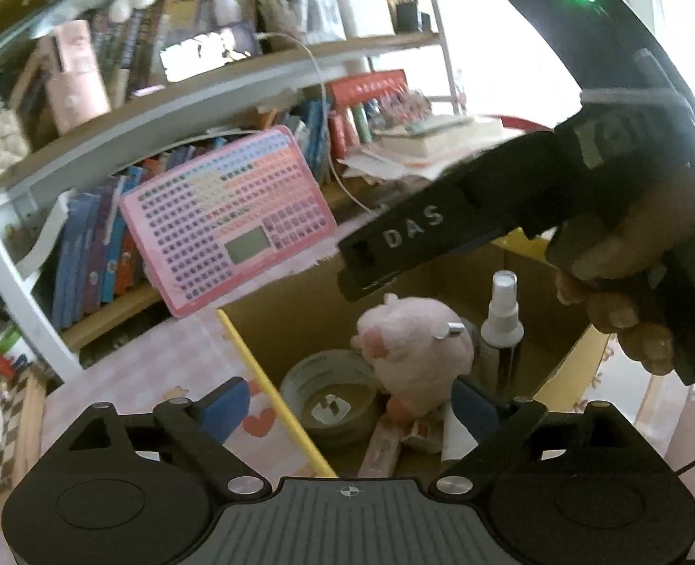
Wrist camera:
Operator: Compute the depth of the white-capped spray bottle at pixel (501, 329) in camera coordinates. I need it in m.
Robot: 0.239 meters
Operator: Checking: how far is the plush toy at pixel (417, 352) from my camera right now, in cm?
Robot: 22.1 centimeters
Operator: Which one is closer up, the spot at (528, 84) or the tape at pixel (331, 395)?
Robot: the tape at pixel (331, 395)
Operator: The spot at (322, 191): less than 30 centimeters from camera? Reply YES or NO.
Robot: NO
